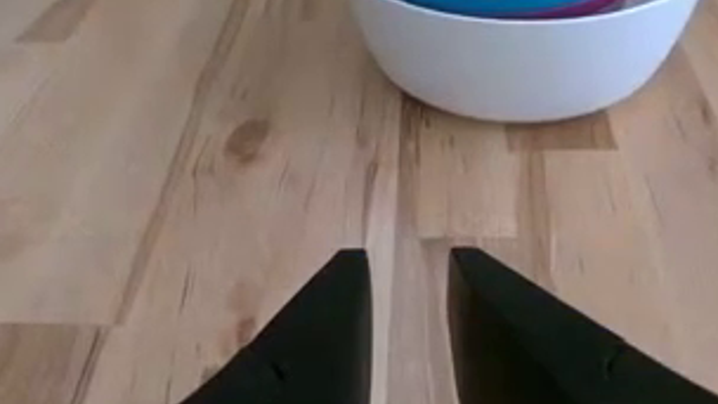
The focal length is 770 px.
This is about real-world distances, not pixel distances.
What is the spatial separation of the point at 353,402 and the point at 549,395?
0.72 inches

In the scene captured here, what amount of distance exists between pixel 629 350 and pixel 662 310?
0.636ft

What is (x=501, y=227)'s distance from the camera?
0.288m

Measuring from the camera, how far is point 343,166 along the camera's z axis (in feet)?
1.048

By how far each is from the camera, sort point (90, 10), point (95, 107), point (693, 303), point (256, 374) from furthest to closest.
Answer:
point (90, 10) → point (95, 107) → point (693, 303) → point (256, 374)

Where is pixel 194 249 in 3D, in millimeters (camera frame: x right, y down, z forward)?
(-62, 17, 289)

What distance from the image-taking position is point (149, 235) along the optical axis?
0.296 m

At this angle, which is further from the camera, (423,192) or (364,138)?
(364,138)

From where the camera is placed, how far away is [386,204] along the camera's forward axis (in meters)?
0.302

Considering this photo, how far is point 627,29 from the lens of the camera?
11.43 inches

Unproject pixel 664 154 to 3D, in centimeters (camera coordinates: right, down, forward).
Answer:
(12.4, -2.0, 31.3)

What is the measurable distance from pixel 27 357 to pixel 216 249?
0.074m

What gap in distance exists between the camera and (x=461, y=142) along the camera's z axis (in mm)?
327

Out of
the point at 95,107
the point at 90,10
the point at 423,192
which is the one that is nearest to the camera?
the point at 423,192

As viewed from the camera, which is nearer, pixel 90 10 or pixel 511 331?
pixel 511 331

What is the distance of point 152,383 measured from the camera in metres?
0.245

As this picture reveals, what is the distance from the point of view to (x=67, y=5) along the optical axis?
1.474 ft

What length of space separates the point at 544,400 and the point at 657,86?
31.1cm

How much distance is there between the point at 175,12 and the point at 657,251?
0.294 metres

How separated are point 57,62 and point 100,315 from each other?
0.621 feet

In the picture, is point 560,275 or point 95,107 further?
point 95,107

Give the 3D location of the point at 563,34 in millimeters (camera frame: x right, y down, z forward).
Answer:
(77, -64, 288)

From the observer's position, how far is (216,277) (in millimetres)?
278
